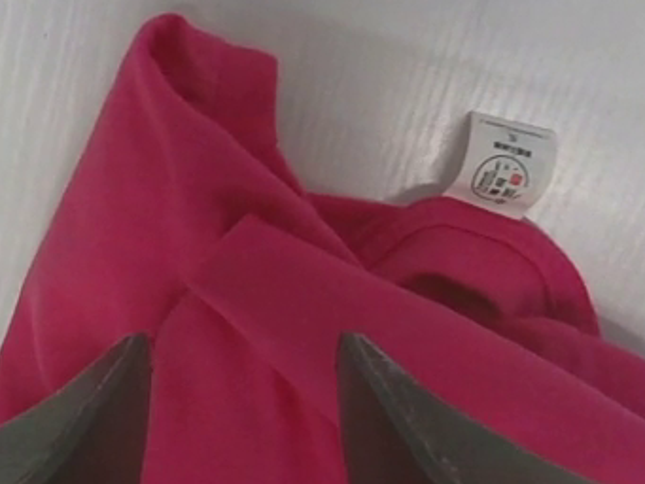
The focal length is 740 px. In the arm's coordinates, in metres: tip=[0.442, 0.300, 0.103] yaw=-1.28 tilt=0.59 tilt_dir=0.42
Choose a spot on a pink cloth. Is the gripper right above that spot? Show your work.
Pink cloth: at (190, 239)
Where the gripper would land: (251, 309)
Offset right in the picture ≈ -0.017 m
Offset up in the picture ≈ 0.012 m
Picture right, in the arm's axes = (cos(yaw), sin(yaw)) = (cos(-1.28), sin(-1.28)) = (0.287, -0.958)
Picture up, in the arm's axes = (-sin(yaw), cos(yaw)) = (0.958, 0.287)
Move = offset right * picture right + offset up * picture up = -0.017 * (0.287, -0.958) + 0.012 * (0.958, 0.287) = (0.007, 0.020) m
Goal = tip + move = (0.442, 0.300) + (0.007, 0.020) = (0.449, 0.320) m
Distance to move = sqrt(0.007^2 + 0.020^2) = 0.021 m
Lined up (within 0.02 m)? 0.021 >= 0.02, so no
